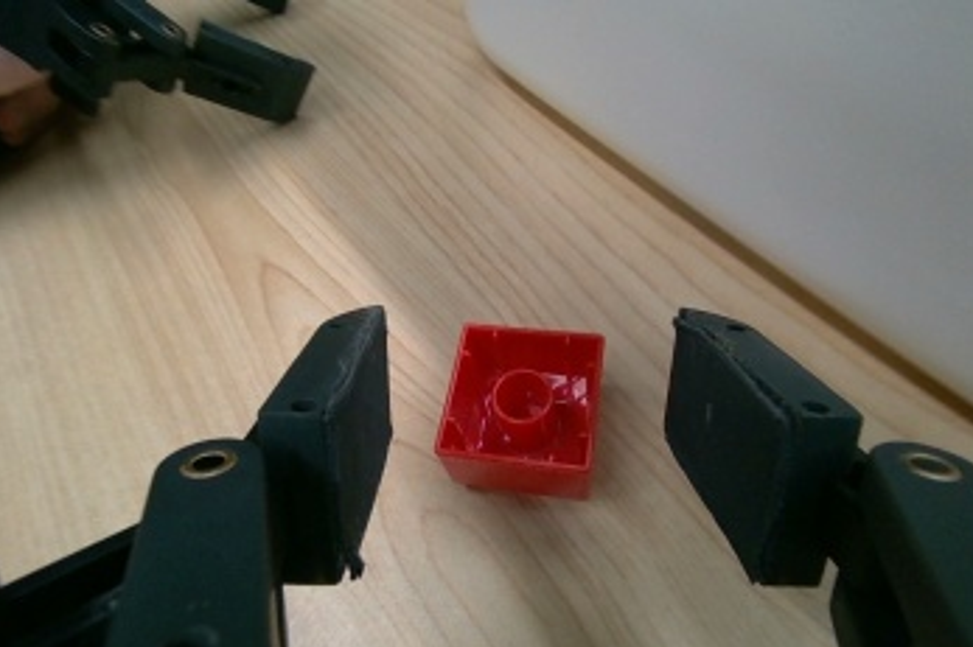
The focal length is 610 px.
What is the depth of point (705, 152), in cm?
14.4
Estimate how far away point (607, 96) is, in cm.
16.5
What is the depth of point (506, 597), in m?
0.129
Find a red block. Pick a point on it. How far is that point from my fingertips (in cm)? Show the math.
Where the fingertips would meet: pixel (528, 382), depth ≈ 11.2 cm
Red block: pixel (525, 385), depth ≈ 13.3 cm
Ahead = object depth - fingertip depth = 13.3 - 11.2 = 2.1 cm
Right of the fingertips ≈ 0.1 cm
Down from the fingertips ≈ 0.2 cm
Distance = √(ahead² + right² + down²) = √(2.1² + 0.1² + 0.2²) = 2.1 cm
